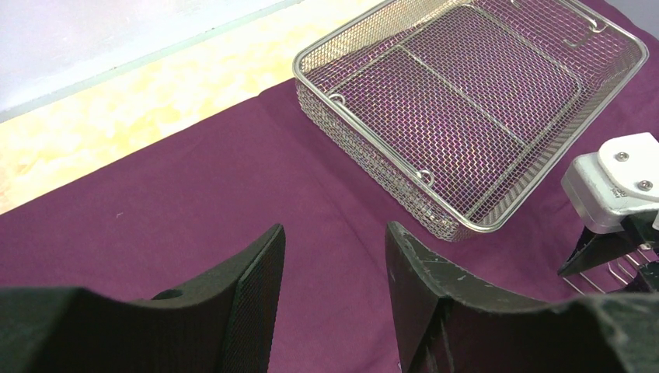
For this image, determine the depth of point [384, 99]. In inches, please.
Close to 15.9 inches.

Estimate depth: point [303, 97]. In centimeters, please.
35.0 centimeters, roughly.

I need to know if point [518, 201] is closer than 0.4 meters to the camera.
Yes

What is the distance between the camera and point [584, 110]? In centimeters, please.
Depth: 37.3 centimeters.

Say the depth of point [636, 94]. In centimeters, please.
Estimated at 44.6 centimeters.

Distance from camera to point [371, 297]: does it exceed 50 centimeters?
No

